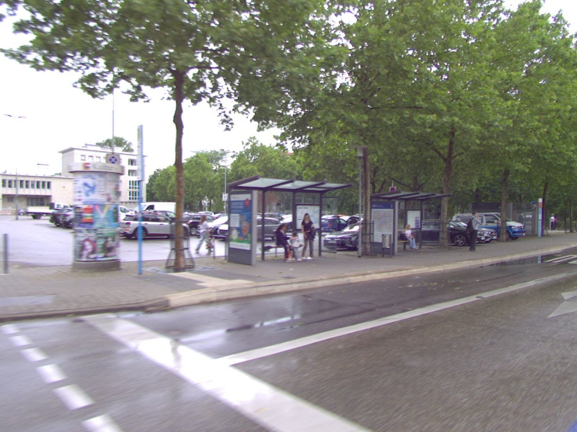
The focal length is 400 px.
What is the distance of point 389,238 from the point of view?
16.4m

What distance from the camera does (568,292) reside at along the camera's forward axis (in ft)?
29.1

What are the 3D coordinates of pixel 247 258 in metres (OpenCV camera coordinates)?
(-1.31, 1.31, 12.65)

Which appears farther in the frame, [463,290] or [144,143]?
[144,143]

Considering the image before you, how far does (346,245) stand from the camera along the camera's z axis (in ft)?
65.0

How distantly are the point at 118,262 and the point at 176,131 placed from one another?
4.87m

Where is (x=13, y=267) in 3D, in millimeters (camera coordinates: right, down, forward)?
(-7811, 1420, 11003)

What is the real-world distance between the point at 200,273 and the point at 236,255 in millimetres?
3277

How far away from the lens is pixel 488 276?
37.0 feet

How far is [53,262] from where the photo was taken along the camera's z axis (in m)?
12.4

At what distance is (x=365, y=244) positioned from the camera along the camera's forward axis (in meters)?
17.2

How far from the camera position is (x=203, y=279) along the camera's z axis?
8841 millimetres

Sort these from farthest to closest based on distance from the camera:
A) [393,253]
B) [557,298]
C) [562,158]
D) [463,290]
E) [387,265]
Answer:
1. [562,158]
2. [393,253]
3. [387,265]
4. [463,290]
5. [557,298]

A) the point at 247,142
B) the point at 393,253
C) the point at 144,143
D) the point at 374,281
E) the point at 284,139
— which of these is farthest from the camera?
the point at 247,142

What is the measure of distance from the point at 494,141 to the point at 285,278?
12.9m

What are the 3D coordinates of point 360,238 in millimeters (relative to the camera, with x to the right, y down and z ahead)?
(2847, 843, 16055)

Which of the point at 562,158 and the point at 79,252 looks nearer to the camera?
the point at 79,252

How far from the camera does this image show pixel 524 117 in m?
17.7

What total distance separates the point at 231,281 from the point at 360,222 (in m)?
8.55

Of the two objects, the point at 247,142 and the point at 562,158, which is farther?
the point at 247,142

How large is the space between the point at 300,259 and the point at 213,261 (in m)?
3.15

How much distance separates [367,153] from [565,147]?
12910 mm

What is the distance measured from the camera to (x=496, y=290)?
909 cm
